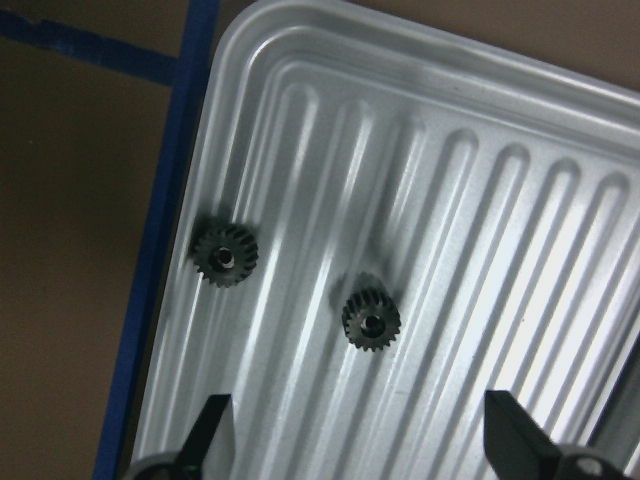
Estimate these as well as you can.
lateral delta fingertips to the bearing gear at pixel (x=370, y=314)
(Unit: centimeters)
That's 0.6 cm to the right.
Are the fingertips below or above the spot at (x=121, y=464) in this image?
The fingertips appear above the spot at (x=121, y=464) in the image.
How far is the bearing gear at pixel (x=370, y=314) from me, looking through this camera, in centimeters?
It's roughly 17.1 cm from the lens.
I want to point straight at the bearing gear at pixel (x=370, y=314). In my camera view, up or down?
The gripper should go up.
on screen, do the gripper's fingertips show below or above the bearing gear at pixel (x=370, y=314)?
The gripper's fingertips appear below the bearing gear at pixel (x=370, y=314) in the frame.
